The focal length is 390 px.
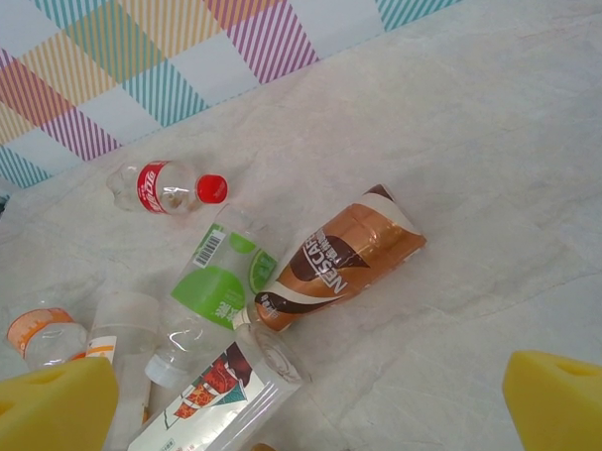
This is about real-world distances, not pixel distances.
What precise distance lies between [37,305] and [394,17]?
578mm

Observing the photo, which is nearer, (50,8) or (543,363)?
(543,363)

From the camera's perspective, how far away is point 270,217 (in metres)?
0.397

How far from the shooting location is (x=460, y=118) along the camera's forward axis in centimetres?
35.0

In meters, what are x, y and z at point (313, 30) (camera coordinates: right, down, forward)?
(0.016, -0.236, 0.468)

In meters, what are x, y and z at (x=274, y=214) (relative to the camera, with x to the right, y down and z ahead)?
(-0.027, -0.011, 0.396)

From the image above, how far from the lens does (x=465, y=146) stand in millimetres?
335

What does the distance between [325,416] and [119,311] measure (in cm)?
20.6

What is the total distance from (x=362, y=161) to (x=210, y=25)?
0.845ft

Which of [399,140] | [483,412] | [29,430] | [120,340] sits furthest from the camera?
[399,140]

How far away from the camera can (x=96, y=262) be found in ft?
1.620

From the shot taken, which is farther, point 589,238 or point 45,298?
point 45,298

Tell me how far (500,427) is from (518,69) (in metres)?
0.296

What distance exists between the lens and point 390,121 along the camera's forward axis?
386 millimetres

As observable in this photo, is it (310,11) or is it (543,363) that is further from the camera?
(310,11)

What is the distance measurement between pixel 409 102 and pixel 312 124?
0.106 meters

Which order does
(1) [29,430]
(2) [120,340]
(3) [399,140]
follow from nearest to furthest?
1. (1) [29,430]
2. (2) [120,340]
3. (3) [399,140]

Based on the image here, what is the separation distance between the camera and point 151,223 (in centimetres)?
48.2

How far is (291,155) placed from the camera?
1.402 ft

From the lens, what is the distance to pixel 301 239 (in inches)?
14.42

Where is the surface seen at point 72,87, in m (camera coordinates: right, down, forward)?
(-0.316, -0.191, 0.537)

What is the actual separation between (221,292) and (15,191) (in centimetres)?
65.3

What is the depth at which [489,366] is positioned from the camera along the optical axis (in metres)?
0.250
